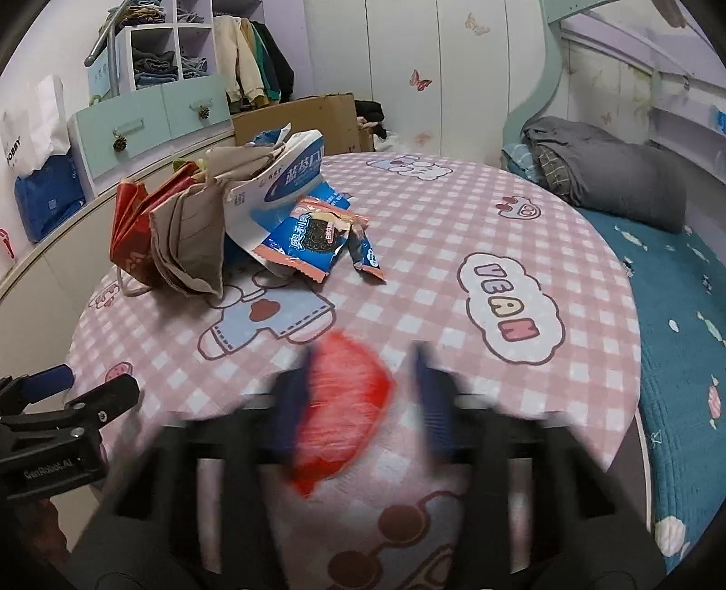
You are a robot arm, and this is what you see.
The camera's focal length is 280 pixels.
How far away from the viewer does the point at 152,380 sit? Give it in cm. 12.5 cm
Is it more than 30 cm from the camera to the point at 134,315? nope
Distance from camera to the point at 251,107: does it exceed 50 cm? yep
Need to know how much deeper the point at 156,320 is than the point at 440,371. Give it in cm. 6.6 cm
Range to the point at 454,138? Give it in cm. 144.3 cm
